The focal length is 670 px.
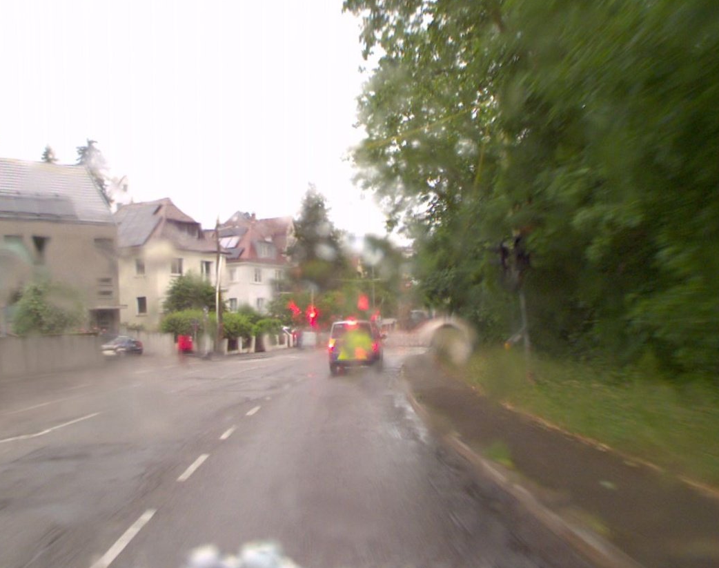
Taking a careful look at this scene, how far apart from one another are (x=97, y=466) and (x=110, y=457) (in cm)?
66

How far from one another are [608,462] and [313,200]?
7292cm

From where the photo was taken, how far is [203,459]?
7817mm

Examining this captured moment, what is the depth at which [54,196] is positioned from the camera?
134 ft

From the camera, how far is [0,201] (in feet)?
124

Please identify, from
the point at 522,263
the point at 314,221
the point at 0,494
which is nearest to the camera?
the point at 0,494

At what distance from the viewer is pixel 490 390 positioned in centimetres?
1400

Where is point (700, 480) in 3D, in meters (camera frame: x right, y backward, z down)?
(2.96, -6.27, 1.73)

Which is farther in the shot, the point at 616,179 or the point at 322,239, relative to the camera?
the point at 322,239

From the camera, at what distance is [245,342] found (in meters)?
45.5

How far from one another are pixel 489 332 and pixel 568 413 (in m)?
12.3

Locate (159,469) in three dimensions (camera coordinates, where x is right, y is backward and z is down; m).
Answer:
(-2.29, -7.25, 2.08)

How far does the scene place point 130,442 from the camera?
30.1 ft

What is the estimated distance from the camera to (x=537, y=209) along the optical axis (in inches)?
420

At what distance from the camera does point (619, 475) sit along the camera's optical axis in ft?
21.2

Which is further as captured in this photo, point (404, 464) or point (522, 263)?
point (522, 263)

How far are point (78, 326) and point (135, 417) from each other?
30558 mm

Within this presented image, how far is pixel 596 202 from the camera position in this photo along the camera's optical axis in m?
9.76

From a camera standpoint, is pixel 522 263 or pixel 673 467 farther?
pixel 522 263

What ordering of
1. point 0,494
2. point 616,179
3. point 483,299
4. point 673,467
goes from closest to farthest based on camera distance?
point 0,494 → point 673,467 → point 616,179 → point 483,299

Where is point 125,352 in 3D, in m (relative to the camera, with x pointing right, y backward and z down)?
(-12.51, -34.07, 3.57)

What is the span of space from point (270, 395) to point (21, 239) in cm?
2836

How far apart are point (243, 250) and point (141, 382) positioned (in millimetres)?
48936
